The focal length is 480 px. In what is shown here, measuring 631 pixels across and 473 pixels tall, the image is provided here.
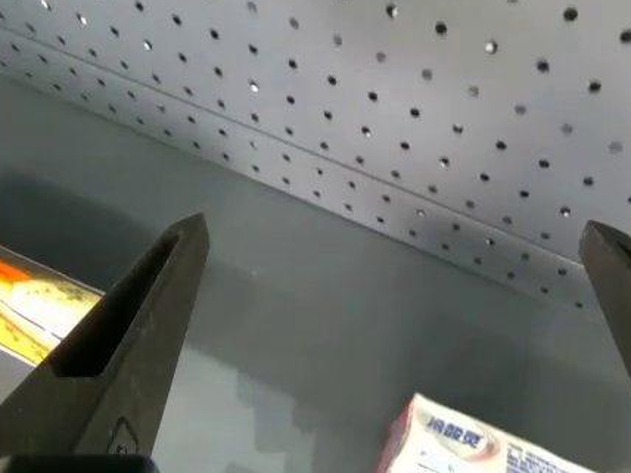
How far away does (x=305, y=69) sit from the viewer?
0.983ft

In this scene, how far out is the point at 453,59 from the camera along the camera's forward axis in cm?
25.0

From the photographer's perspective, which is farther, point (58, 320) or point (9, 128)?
point (9, 128)

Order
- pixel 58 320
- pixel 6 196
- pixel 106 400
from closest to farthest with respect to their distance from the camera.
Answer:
pixel 106 400 < pixel 58 320 < pixel 6 196

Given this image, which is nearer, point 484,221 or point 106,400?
point 106,400

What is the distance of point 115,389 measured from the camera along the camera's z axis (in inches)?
3.15

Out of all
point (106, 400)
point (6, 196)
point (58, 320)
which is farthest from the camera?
point (6, 196)

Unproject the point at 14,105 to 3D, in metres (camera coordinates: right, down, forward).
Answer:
(-0.260, -0.114, 0.444)

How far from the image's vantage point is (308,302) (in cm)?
34.4

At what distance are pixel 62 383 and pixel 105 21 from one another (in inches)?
12.94

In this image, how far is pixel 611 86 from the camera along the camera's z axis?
0.218 m

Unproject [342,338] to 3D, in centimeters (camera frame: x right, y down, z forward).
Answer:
(1.9, 7.0, 32.8)

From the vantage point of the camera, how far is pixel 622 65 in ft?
0.686

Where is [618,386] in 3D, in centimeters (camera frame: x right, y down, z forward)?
(20.3, 10.1, 29.9)

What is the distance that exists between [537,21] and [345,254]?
0.208 metres

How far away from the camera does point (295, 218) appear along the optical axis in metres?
0.386

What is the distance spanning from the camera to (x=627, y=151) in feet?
0.779

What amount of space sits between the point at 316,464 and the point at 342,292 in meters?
0.119

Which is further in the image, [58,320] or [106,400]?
[58,320]

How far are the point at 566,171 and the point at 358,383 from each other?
18.2 centimetres

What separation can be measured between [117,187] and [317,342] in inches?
8.13

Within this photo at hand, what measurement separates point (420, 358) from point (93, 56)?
0.323 metres

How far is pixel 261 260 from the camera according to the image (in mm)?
364
